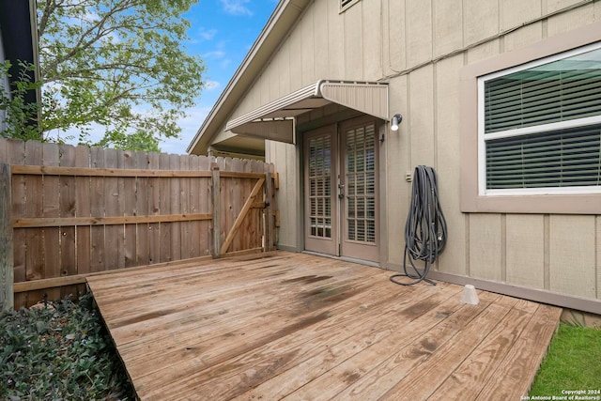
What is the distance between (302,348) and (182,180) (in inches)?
129

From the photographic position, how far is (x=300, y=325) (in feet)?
6.40

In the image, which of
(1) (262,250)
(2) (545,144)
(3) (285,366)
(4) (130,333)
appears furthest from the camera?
(1) (262,250)

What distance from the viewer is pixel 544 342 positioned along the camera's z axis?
67.3 inches

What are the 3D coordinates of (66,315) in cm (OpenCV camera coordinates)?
(-241, 118, 280)

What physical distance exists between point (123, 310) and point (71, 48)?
10.1 m

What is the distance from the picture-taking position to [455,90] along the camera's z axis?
2902 millimetres

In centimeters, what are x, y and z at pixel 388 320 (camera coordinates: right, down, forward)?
(65, 89, 202)

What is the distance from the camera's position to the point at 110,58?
919 cm

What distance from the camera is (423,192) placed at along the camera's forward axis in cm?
299

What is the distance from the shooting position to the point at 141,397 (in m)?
1.22

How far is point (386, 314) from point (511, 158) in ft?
6.28

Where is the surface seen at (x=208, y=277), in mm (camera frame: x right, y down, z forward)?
(-1119, 931, 3295)

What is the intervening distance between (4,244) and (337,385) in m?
3.59

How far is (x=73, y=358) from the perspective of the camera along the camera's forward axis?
80.4 inches

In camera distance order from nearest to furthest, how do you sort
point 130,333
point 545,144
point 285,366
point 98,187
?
point 285,366 < point 130,333 < point 545,144 < point 98,187

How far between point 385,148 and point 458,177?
0.98 meters

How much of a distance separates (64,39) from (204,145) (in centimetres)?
574

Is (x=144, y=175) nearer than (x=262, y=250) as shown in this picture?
Yes

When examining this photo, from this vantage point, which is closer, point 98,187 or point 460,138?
point 460,138

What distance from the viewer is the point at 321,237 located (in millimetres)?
4582

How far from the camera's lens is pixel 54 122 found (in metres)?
5.20

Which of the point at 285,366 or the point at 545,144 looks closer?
the point at 285,366
